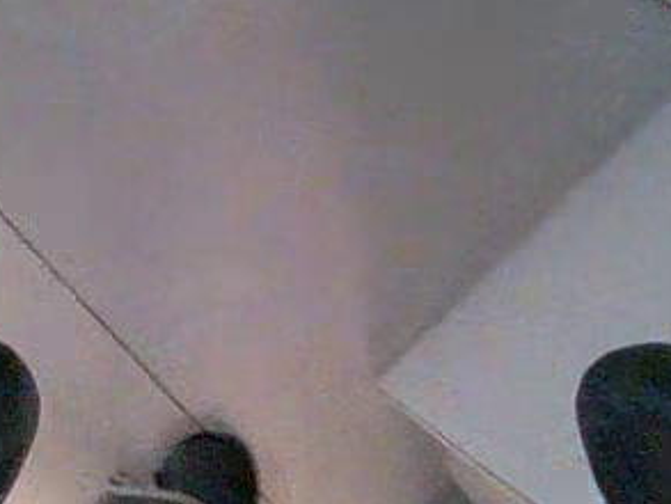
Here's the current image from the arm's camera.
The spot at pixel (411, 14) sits 0.629 m from the camera.
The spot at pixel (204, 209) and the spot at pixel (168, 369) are 0.109 m apart.
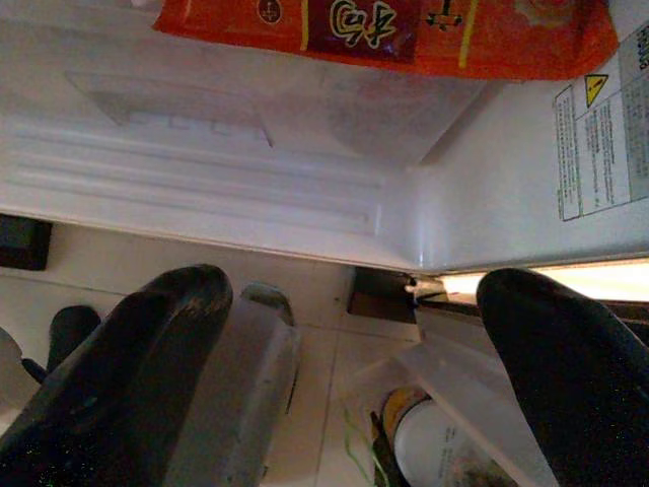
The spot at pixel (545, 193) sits 0.224 m from the camera.
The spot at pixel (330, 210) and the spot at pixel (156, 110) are 0.214 m apart.
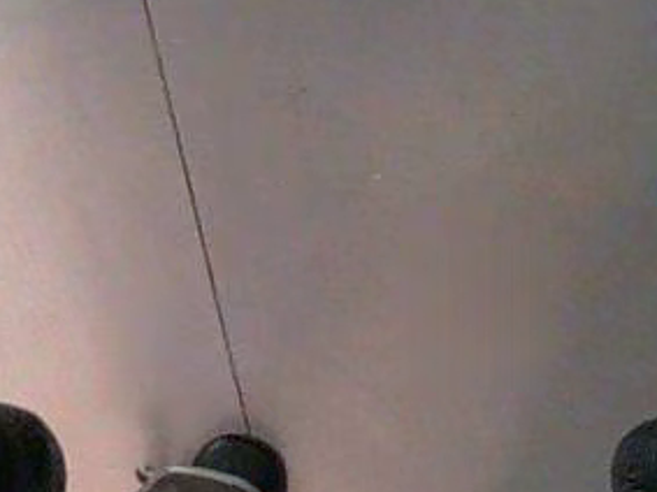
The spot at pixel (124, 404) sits 0.594 m from the camera.
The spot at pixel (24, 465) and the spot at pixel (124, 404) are 0.514 m apart.
